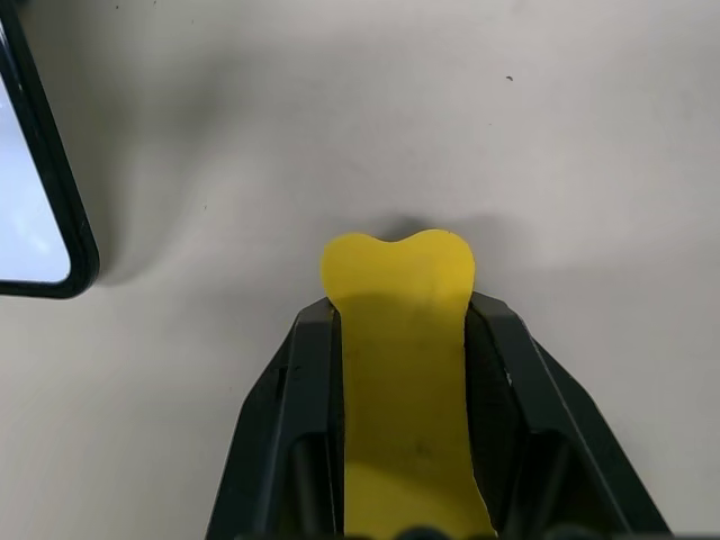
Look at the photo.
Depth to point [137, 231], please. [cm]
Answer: 11.1 cm
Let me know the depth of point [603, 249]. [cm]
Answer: 9.8 cm
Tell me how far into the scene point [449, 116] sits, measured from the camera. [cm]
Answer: 9.7 cm
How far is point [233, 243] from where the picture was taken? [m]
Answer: 0.110 m
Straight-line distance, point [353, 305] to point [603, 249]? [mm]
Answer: 58 mm
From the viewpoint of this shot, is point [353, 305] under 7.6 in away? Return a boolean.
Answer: True
